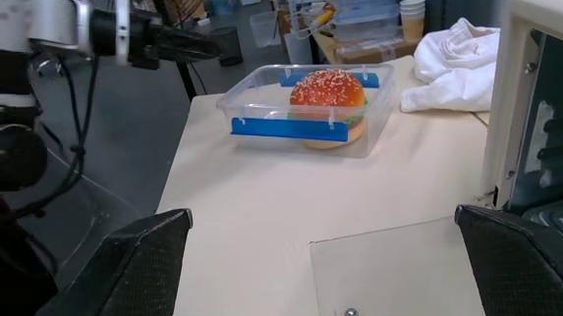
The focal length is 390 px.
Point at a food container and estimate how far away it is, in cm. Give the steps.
Location: (256, 106)
Edges: (224, 112), (390, 110)
Span in the image = sqrt((390 - 224)**2 + (112 - 110)**2) = 166 px
True span ~ 20.4 cm
Distance from the camera = focal length * true span / span in the image = 390 * 20.4 / 166 = 47.9 cm
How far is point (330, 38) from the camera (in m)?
1.179
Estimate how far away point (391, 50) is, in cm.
101.6
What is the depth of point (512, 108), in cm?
25.6
